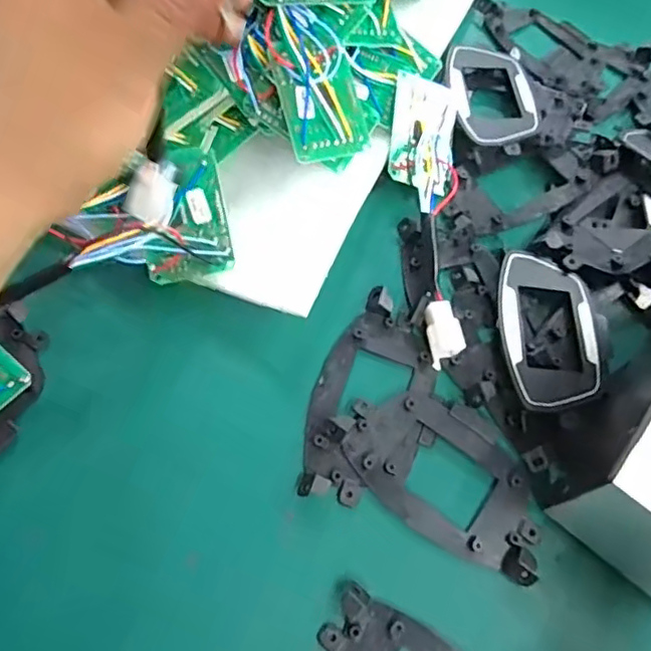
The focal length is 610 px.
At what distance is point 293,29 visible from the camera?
37.2 centimetres

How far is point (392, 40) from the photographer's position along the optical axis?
1.349 ft

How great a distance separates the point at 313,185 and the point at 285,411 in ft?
0.47

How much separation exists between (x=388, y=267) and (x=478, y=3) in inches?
10.43

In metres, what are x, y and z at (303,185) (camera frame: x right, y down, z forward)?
(-0.014, -0.088, 0.383)

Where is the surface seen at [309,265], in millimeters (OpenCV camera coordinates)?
(-9, -35, 358)

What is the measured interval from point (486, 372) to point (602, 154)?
0.18 meters

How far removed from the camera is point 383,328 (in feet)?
1.19

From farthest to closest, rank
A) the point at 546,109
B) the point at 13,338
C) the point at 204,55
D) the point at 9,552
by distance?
the point at 546,109 → the point at 204,55 → the point at 13,338 → the point at 9,552

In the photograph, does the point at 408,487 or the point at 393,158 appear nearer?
the point at 408,487

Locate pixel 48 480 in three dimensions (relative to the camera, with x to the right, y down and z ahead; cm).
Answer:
(-14.4, 8.1, 31.7)

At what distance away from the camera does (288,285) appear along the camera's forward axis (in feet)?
1.16

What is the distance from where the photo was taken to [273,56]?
0.37m

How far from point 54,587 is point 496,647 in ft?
0.71

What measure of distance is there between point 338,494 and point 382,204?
0.19 meters

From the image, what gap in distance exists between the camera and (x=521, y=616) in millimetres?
299

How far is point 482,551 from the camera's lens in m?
0.31

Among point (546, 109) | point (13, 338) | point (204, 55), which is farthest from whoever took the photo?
point (546, 109)

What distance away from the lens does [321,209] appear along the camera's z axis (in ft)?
1.23

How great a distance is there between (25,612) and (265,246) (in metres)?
0.23

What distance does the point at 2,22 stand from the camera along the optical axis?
19.1 centimetres

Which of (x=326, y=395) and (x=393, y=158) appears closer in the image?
(x=326, y=395)

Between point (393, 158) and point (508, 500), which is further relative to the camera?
point (393, 158)
